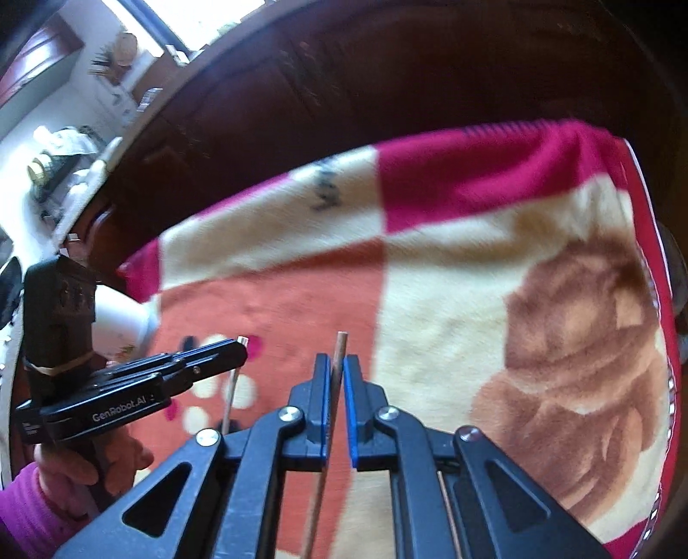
Give me the range from the camera to pixel (382, 383). No need to be exact.
About 16 cm
Give me the range from the camera to pixel (492, 408). No need to be exact.
About 12 cm
Give me the range from the camera to pixel (434, 312). No need to be exact.
About 17 cm
Give me the range from the camera to pixel (323, 228). No need to be exact.
About 23 cm
Give me the range from the camera to pixel (293, 283). No need to be exact.
About 24 cm
Give me the range from the camera to pixel (446, 98). No need to be exact.
About 40 cm
Find the depth of pixel (327, 425). No need to be exact.
About 8 cm
Based on this photo, what's the distance between pixel (434, 312) and pixel (446, 98)? No need to be exact.
About 51 cm
